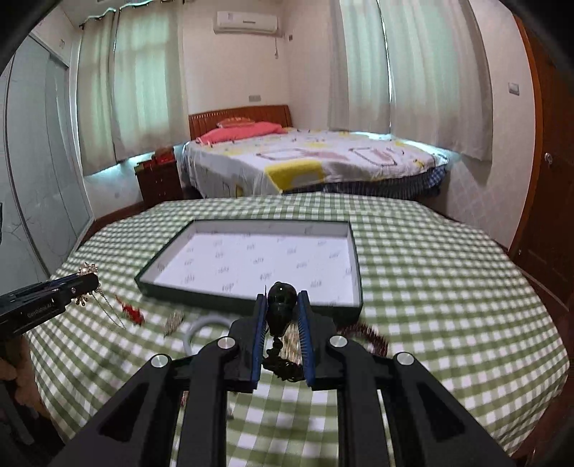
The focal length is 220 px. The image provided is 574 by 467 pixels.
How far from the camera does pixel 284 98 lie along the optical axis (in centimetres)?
256.7

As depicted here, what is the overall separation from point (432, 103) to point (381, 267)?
1559 millimetres

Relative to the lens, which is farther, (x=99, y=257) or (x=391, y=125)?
(x=391, y=125)

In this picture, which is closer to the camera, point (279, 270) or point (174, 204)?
point (279, 270)

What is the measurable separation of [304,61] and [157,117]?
1879mm

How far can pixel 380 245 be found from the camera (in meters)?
0.382

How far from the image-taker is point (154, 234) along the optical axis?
49.2 centimetres

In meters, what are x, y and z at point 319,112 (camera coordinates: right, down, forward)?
(0.454, -1.565, 2.217)

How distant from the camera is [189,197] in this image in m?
2.239

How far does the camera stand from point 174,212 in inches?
23.29

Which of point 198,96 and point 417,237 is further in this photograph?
point 198,96

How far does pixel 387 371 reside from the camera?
61 millimetres

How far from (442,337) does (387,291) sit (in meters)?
0.107

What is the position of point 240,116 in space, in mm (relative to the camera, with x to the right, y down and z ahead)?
(-497, -1617, 2372)

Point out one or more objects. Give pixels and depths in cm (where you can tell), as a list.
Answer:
- black pendant (282,305): 11.5 cm
- red ornament (132,312): 25.8 cm
- thin chain (107,305)

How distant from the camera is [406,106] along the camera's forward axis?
124.3cm

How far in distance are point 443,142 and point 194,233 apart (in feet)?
5.435

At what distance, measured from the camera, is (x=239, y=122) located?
210.1cm
